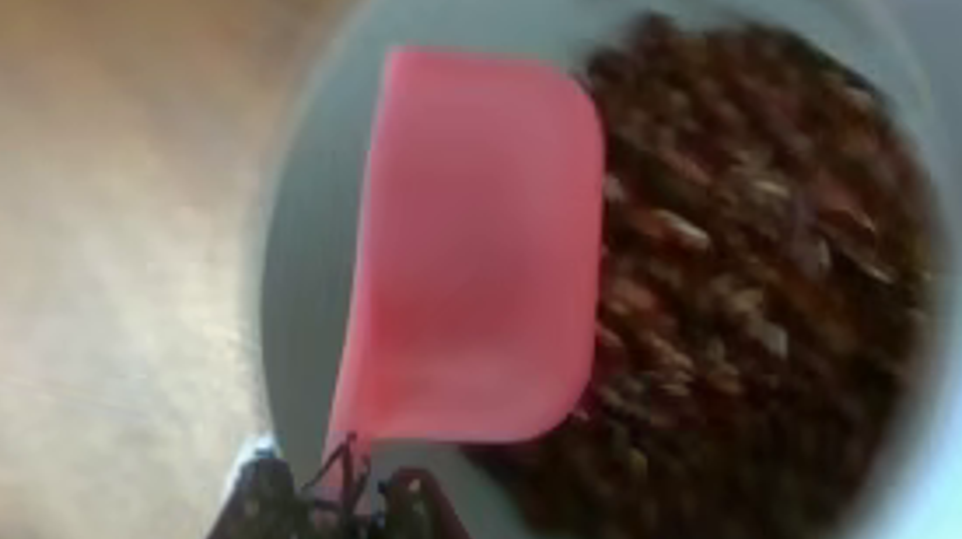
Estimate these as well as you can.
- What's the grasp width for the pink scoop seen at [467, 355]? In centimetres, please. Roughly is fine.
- About 2 centimetres
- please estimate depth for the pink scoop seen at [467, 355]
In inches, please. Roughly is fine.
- About 4 inches
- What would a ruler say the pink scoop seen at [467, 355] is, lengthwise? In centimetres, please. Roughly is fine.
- About 4 centimetres
